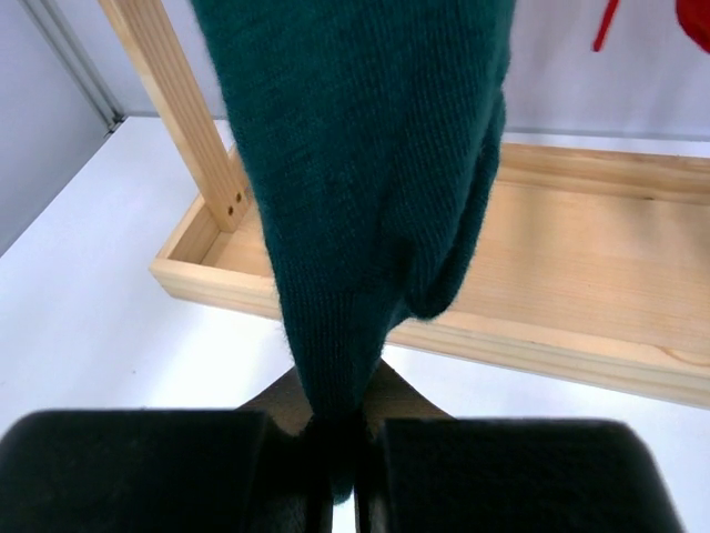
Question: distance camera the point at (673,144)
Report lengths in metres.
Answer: 0.503 metres.

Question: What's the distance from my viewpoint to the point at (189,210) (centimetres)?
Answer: 46.6 centimetres.

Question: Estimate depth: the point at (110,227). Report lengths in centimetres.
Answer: 54.6 centimetres.

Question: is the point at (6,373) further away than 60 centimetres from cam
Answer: No.

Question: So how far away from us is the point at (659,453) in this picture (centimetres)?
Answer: 31.2 centimetres.

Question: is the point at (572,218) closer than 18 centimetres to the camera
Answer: No.

